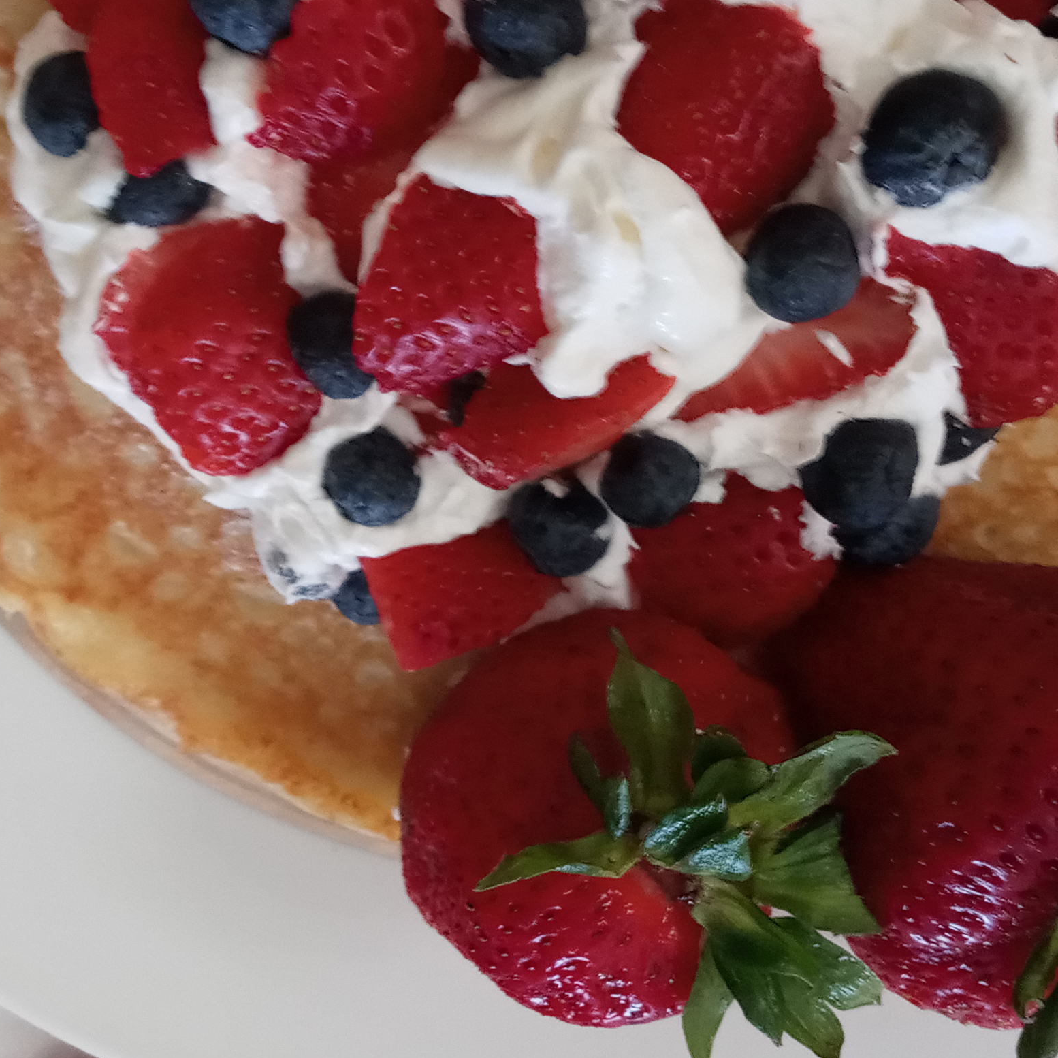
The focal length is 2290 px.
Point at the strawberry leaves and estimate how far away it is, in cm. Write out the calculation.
Position in the image: (730, 860)
Endpoints: (617, 639), (838, 1052)
Size in pixels = sqrt((838 - 617)^2 + (1052 - 639)^2) = 468 px
Physical size ≈ 4.7 cm
Depth = focal length * physical size / size in pixels = 2290 * 4.7 / 468 = 23.0 cm
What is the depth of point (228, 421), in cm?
25.0
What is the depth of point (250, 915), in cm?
28.4
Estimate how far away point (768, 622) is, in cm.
25.8
